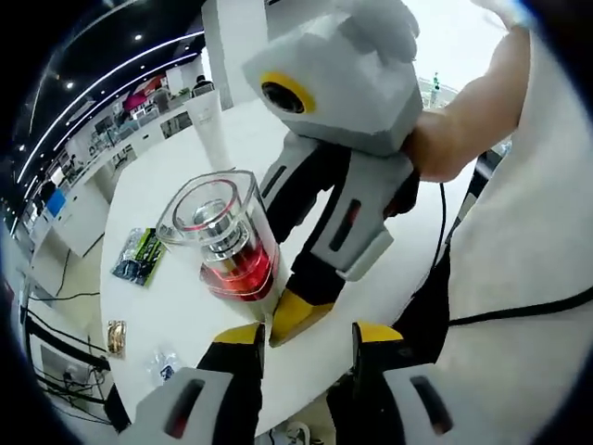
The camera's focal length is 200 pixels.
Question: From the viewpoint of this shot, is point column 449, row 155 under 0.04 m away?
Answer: no

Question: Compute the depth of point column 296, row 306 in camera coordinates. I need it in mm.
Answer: Around 97 mm.

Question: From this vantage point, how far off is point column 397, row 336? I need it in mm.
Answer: Estimated at 79 mm.

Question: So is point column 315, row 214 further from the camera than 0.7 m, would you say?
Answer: no

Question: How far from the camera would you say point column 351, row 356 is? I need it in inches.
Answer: I'd say 6.3 in.

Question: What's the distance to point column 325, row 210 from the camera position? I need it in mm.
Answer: 102 mm.

